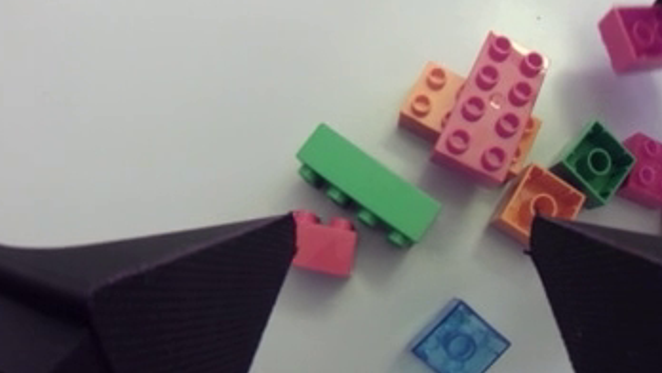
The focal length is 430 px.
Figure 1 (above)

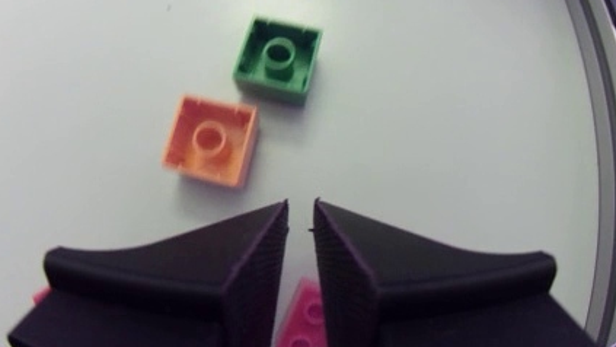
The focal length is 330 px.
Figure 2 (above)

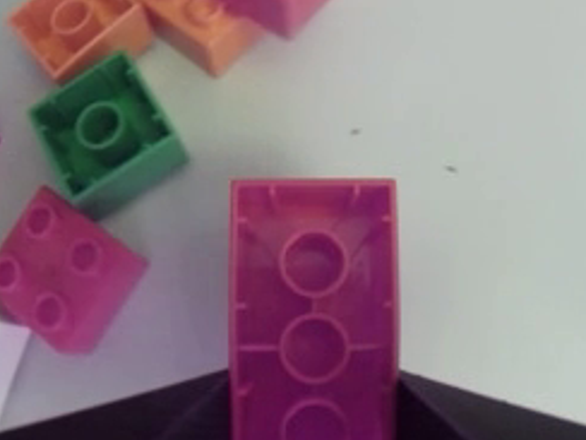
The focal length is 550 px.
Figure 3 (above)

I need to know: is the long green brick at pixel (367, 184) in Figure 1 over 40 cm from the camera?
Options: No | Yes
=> No
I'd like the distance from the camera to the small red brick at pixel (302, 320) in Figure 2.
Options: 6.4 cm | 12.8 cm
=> 12.8 cm
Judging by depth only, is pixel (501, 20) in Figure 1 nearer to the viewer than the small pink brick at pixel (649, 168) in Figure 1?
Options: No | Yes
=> No
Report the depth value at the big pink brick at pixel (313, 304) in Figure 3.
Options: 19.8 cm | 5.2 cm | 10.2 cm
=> 10.2 cm
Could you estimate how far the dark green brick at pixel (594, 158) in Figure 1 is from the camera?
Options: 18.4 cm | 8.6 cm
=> 18.4 cm
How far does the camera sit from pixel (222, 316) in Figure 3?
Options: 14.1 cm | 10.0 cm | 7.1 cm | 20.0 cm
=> 14.1 cm
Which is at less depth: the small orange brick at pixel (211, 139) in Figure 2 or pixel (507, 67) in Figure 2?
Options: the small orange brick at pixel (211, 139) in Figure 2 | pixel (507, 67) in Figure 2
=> the small orange brick at pixel (211, 139) in Figure 2
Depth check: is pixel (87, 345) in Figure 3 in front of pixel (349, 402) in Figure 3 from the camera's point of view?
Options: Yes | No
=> No
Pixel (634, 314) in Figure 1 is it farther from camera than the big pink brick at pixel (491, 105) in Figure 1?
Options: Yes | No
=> No
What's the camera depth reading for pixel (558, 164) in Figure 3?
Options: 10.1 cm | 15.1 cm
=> 15.1 cm
